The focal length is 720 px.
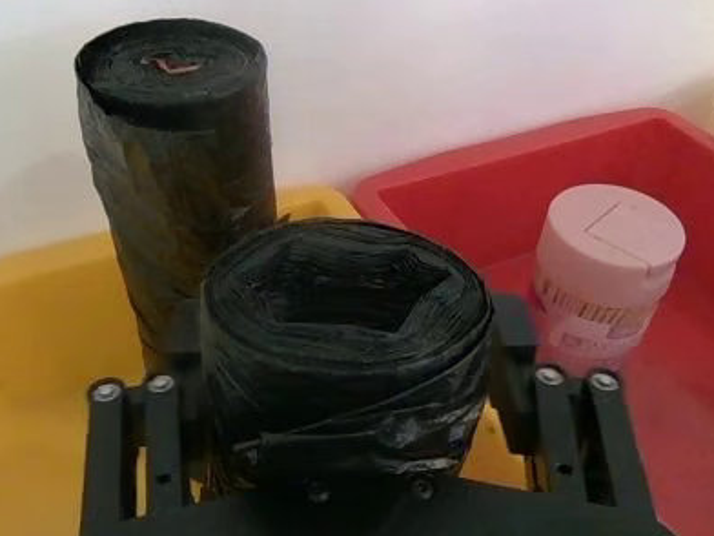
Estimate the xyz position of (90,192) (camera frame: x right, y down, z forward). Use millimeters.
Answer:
(-100, -28, 265)

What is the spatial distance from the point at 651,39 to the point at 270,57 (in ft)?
0.69

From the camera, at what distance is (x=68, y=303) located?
273mm

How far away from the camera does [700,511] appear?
11.11 inches

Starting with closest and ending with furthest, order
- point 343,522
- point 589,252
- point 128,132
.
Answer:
point 343,522, point 128,132, point 589,252

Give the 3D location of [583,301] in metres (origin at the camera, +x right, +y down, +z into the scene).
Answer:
(0.087, 0.013, 0.278)

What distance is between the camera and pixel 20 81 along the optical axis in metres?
0.23

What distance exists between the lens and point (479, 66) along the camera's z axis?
31.5 centimetres

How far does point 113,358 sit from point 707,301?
291 millimetres

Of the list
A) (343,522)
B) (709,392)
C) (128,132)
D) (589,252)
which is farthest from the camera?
(709,392)

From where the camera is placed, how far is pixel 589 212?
285mm

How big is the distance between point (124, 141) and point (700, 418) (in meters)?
0.27

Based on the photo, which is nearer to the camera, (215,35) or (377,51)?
(215,35)

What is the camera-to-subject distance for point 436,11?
286mm

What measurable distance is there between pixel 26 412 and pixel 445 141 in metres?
0.22

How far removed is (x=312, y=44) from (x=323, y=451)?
18.2 cm

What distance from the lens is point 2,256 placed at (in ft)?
0.87

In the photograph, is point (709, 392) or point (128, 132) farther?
point (709, 392)

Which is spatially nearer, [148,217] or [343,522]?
[343,522]

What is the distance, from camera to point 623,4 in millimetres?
342

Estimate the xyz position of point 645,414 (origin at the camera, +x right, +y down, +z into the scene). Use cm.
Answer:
(12.6, 6.4, 31.8)

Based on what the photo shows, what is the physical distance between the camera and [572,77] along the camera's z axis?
1.154 ft

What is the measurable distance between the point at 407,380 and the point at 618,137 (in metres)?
0.29
